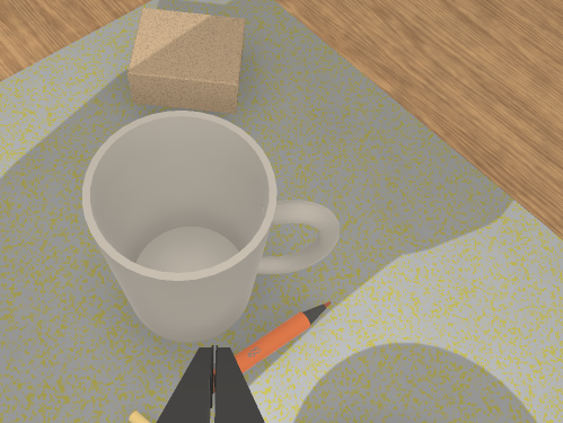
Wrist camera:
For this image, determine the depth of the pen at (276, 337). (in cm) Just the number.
26.3
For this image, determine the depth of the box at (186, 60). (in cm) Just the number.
31.7
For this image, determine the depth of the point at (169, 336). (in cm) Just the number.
25.5
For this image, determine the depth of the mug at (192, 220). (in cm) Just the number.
28.6
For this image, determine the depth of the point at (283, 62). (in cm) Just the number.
37.0
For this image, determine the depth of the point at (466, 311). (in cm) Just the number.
29.9
